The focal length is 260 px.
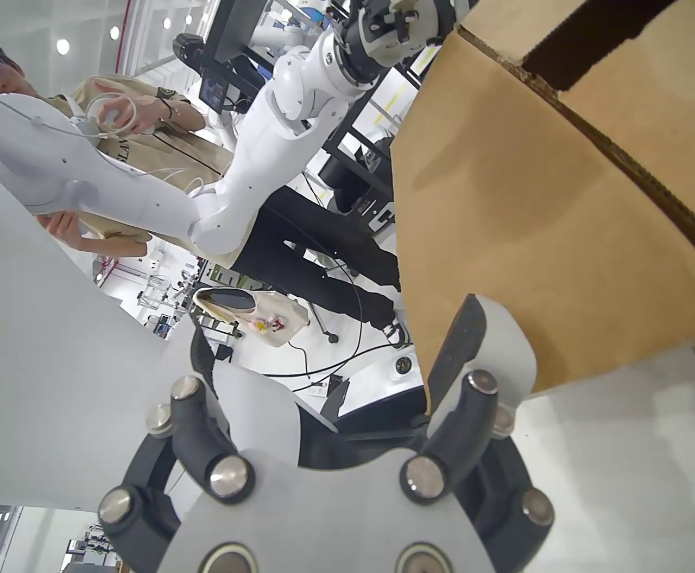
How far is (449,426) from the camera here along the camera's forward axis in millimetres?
64

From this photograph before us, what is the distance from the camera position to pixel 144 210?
40.1 centimetres

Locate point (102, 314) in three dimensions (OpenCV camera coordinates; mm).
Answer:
(-252, 30, 268)

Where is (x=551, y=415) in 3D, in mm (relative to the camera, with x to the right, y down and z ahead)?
(169, 104, 202)

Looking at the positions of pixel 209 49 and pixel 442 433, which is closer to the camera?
pixel 442 433

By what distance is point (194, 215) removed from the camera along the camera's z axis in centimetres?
46.2

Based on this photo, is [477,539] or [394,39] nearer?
[477,539]

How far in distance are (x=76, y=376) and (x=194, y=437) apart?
27.9cm

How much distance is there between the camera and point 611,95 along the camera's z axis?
82 mm

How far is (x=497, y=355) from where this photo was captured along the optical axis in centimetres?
7.4

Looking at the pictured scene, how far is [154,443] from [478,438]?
0.279 ft

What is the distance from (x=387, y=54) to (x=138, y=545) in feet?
1.207

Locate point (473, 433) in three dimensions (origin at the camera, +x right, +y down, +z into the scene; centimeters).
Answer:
(3.1, 3.5, 6.1)

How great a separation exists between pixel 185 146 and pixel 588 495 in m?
0.995

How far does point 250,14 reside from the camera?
0.574 metres

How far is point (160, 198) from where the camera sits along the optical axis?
411 mm

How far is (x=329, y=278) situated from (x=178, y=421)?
1002mm

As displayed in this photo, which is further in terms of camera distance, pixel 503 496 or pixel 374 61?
pixel 374 61

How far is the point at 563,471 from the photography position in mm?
182

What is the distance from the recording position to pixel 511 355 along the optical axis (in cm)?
7.4

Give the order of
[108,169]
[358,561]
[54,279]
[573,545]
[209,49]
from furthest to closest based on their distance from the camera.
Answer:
[209,49], [108,169], [54,279], [573,545], [358,561]

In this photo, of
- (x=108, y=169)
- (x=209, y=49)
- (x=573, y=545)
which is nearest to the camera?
(x=573, y=545)

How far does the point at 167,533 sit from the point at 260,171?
43.8 centimetres
